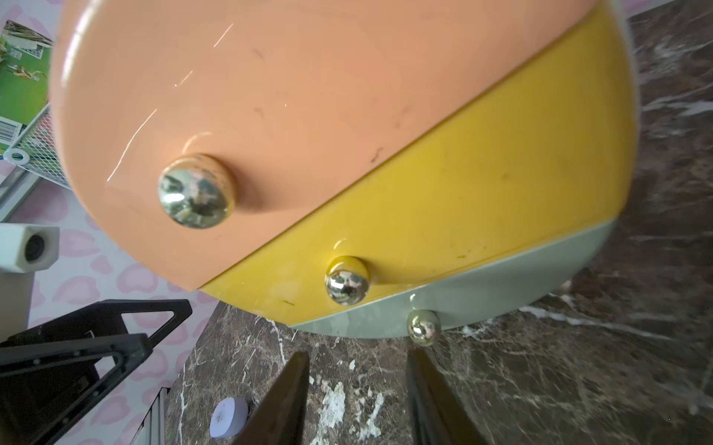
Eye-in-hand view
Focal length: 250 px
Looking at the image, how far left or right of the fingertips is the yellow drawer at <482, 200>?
Right: 3.4cm
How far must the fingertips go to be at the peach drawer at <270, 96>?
8.9cm
